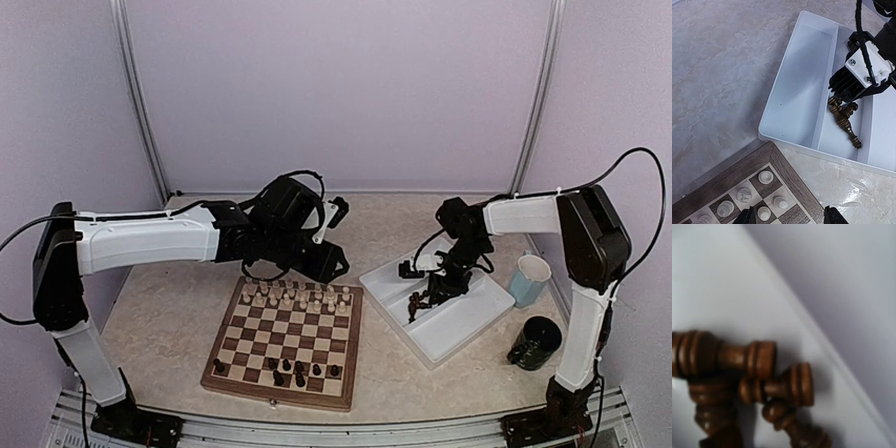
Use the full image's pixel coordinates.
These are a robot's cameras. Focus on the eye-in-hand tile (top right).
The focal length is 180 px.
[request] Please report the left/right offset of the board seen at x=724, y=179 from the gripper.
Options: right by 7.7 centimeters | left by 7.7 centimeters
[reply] left by 7.7 centimeters
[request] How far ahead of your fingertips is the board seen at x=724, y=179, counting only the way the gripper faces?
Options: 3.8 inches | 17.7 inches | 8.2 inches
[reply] 3.8 inches
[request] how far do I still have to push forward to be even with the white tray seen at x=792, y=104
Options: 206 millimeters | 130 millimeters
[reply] 206 millimeters
